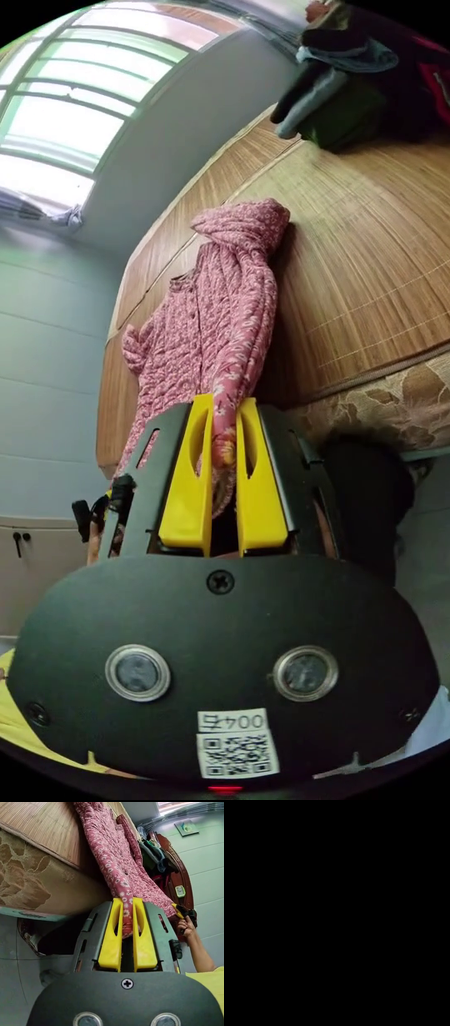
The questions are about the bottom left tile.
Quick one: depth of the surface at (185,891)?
5.0 feet.
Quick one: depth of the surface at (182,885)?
5.0 feet.
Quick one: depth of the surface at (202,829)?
4.6 feet.
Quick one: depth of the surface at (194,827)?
4.9 feet.
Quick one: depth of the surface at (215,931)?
4.1 feet.
